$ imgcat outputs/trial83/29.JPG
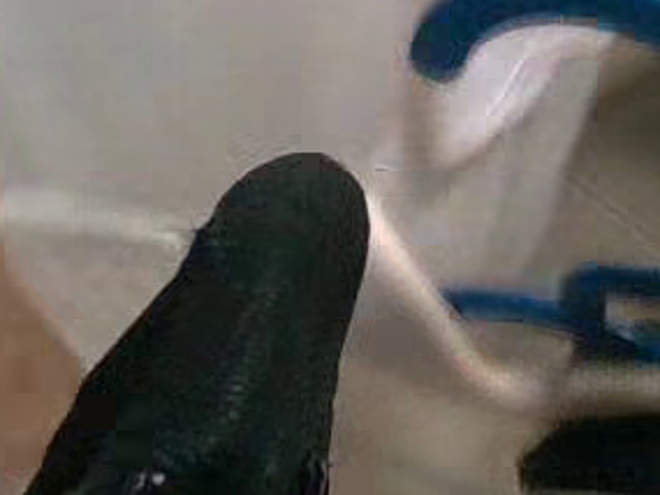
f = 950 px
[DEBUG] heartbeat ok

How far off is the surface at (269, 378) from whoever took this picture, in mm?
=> About 70 millimetres.
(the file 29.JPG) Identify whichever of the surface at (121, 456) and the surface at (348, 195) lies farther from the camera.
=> The surface at (348, 195).
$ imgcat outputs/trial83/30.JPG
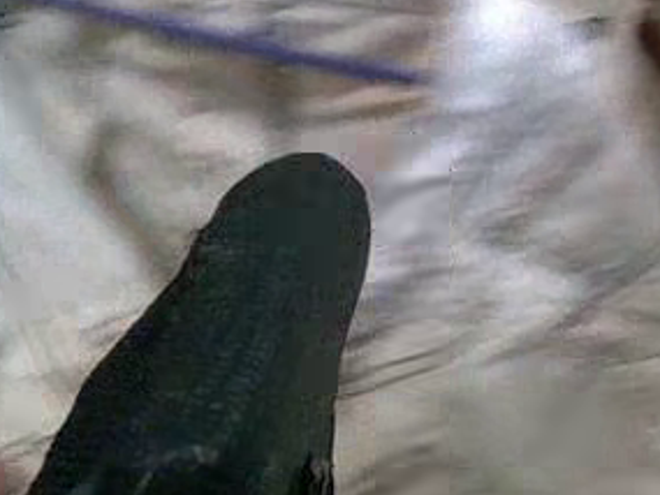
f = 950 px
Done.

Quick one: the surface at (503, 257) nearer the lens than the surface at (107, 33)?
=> Yes.
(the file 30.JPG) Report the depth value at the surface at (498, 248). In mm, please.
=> About 294 millimetres.
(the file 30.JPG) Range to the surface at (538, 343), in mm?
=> About 322 millimetres.
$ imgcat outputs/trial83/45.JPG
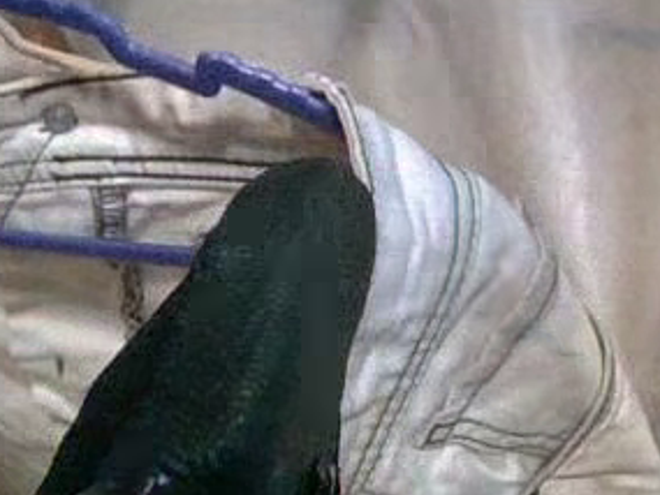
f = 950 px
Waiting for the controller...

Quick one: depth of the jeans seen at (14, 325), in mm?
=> About 302 millimetres.
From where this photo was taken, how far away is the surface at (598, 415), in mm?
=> About 314 millimetres.
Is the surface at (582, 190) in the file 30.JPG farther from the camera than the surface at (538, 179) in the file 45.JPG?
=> No.
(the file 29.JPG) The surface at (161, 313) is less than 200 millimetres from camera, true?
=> Yes.
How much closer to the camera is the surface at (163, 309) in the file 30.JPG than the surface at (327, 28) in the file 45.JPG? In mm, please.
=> 273 millimetres.
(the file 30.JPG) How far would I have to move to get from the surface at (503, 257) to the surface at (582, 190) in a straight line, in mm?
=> About 33 millimetres.
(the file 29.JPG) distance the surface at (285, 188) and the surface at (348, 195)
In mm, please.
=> About 10 millimetres.
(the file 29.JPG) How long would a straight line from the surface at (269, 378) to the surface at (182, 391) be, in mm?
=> About 6 millimetres.
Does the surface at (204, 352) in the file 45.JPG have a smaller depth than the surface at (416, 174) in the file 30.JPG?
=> Yes.
